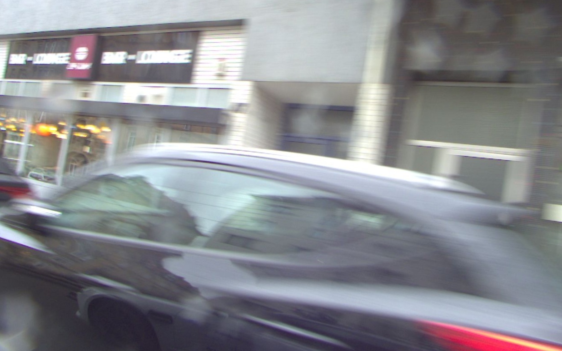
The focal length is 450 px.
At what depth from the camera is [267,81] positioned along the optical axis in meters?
7.52

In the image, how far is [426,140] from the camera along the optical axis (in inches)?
269

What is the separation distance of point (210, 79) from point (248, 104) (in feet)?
3.97

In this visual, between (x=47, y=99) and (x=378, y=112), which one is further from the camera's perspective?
(x=47, y=99)

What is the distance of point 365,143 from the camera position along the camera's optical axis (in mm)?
6393

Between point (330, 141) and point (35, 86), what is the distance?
7.88 metres

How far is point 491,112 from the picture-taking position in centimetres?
648

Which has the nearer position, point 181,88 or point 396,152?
point 396,152

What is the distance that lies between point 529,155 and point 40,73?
35.6 ft

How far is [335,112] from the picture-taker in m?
8.30

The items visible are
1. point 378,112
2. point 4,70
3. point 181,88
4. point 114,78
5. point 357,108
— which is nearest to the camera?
point 378,112

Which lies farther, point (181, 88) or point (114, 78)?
point (114, 78)

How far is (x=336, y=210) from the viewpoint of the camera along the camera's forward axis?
178 cm

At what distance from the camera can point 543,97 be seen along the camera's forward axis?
578cm

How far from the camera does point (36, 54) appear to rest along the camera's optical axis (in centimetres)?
1123

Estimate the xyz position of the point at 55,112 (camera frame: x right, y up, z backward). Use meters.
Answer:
(-5.18, 1.40, -10.20)

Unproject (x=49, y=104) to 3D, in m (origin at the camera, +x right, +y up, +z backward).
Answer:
(-5.22, 1.54, -10.01)

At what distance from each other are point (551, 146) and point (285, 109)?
457 cm

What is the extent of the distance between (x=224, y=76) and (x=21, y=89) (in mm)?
6552

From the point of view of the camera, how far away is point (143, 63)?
9343 mm

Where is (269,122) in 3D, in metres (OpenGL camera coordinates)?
(-0.23, 0.93, -8.29)

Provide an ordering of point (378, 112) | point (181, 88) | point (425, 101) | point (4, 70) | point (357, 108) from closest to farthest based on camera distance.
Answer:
1. point (378, 112)
2. point (425, 101)
3. point (357, 108)
4. point (181, 88)
5. point (4, 70)

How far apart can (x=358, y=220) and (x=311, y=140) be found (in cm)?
668
